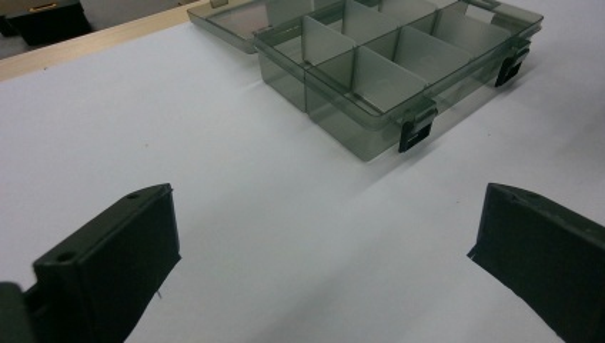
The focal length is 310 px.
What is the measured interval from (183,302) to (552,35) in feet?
1.355

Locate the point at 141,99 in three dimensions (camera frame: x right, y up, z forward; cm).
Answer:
(-13.4, 6.1, 25.8)

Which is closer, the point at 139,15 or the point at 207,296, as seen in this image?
the point at 207,296

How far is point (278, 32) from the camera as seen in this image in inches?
9.82

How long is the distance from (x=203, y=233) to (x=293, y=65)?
0.410 ft

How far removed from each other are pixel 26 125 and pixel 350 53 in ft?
0.831

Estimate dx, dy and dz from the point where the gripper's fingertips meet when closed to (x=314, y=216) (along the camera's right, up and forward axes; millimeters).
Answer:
(-2, -19, 70)

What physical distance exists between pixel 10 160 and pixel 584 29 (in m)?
0.531

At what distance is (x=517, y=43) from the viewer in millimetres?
229

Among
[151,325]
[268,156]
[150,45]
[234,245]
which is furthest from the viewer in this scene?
[150,45]

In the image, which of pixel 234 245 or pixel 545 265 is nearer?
pixel 545 265

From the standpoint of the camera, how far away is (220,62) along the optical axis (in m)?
0.293

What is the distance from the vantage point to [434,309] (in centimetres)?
14.9

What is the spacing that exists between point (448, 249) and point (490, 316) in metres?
0.036

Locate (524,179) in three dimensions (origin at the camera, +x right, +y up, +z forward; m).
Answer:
(0.144, -0.005, 0.199)

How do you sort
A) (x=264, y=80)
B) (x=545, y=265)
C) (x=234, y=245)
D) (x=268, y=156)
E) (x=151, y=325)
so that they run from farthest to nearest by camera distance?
1. (x=264, y=80)
2. (x=268, y=156)
3. (x=234, y=245)
4. (x=151, y=325)
5. (x=545, y=265)

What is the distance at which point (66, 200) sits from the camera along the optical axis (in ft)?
0.631

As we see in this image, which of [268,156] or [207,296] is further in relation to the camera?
[268,156]

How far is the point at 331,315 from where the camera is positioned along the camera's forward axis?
0.148 m

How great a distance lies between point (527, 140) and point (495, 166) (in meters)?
0.040

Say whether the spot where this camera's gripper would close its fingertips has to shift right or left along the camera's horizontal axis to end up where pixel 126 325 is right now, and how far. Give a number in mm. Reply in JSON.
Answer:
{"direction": "left", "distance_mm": 48}

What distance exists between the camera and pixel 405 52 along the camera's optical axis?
246mm

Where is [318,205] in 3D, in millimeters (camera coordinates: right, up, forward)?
(10, -20, 189)

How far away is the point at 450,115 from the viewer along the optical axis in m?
0.239

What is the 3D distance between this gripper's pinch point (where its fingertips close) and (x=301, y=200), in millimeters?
79

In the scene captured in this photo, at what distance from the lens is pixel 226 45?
0.314 meters

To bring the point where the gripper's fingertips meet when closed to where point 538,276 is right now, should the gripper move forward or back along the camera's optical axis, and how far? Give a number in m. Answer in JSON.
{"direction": "back", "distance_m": 0.049}
